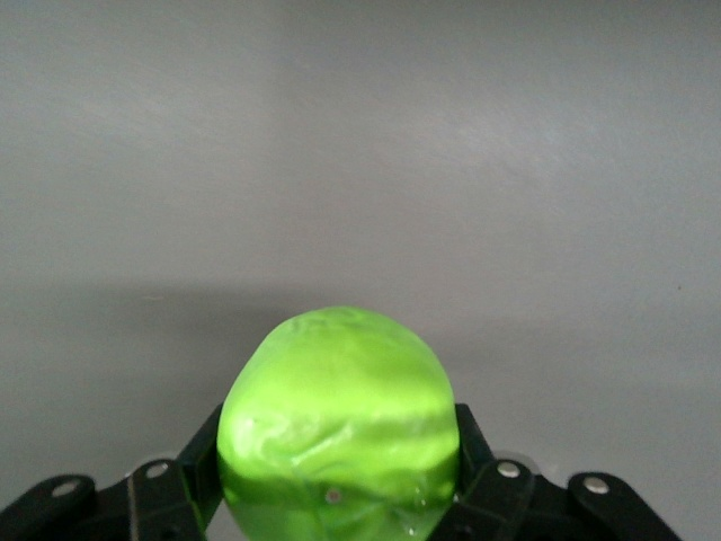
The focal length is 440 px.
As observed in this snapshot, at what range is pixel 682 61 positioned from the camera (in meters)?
0.261

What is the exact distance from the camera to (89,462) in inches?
11.64

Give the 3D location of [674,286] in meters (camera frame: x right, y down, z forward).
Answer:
(0.201, 0.009, 0.280)

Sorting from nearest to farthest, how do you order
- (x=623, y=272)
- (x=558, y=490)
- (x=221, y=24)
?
(x=558, y=490) < (x=221, y=24) < (x=623, y=272)

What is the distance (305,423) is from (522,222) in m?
0.210

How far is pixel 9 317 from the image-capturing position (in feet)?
0.922

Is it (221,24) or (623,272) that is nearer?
(221,24)

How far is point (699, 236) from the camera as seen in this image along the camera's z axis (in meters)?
0.275

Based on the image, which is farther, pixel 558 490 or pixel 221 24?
pixel 221 24

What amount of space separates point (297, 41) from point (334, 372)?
219mm

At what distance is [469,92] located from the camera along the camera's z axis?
263mm

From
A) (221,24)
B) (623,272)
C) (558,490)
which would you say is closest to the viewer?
(558,490)

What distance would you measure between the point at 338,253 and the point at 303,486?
0.588ft

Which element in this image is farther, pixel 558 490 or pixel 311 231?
pixel 311 231

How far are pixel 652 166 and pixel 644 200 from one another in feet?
0.069

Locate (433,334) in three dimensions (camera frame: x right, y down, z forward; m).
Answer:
(0.045, 0.040, 0.284)

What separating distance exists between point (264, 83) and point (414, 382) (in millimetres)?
215

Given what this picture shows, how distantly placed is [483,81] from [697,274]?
18.5cm

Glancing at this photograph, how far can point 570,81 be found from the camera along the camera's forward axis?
0.860 ft

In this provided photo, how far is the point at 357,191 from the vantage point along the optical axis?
27.1 cm

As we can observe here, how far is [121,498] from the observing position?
106mm

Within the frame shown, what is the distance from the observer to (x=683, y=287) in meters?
0.280

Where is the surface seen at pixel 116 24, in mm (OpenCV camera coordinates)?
(-147, -147, 256)
